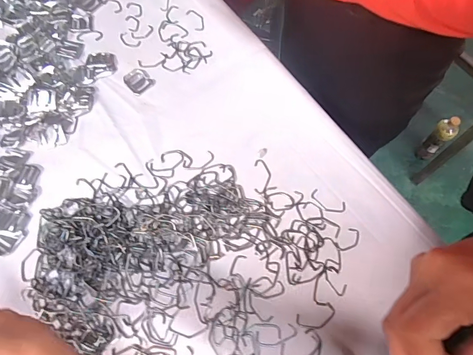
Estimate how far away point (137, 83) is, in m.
0.492
